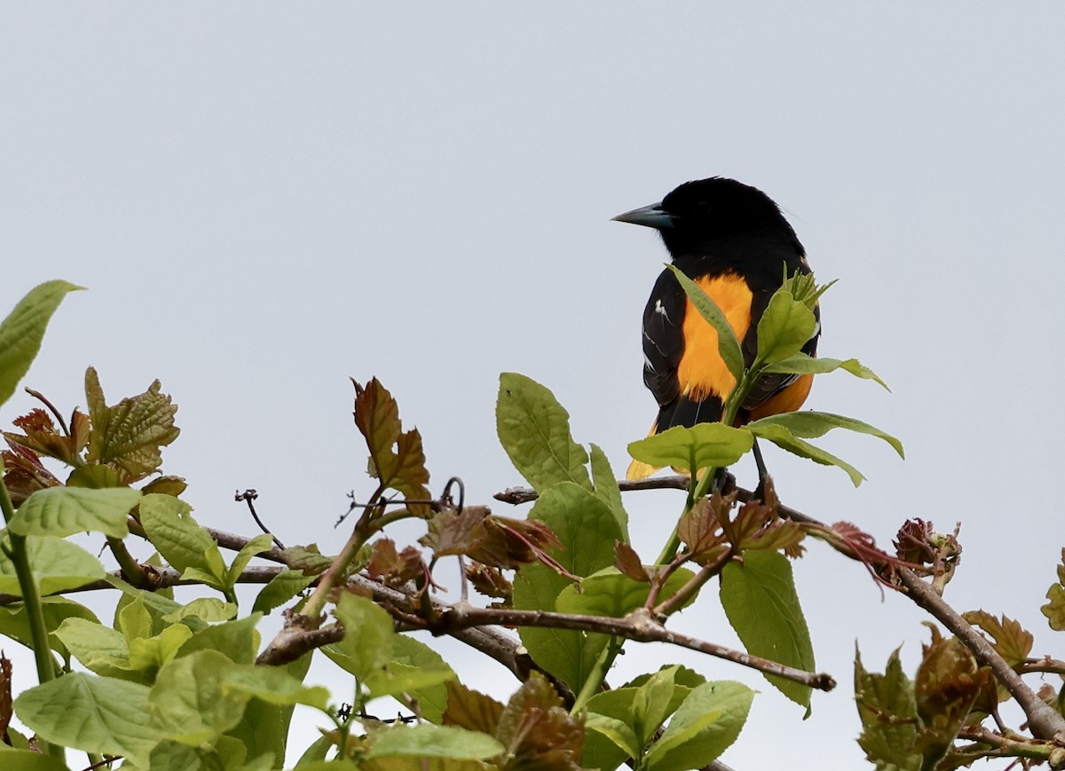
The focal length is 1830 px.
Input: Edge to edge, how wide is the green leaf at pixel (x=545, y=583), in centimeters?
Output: 4.1 centimeters
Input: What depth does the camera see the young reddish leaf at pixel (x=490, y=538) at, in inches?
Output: The young reddish leaf at pixel (x=490, y=538) sits about 31.0 inches away.
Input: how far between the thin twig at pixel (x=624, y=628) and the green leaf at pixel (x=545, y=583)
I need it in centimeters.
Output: It's about 7.5 centimeters.
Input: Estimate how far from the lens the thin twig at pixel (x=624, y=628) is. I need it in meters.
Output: The camera is 0.730 meters from the thin twig at pixel (x=624, y=628).
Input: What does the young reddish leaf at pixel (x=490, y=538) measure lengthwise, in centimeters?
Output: It's 5.7 centimeters long.
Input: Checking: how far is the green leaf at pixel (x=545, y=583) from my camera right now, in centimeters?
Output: 79.8 centimeters or so.
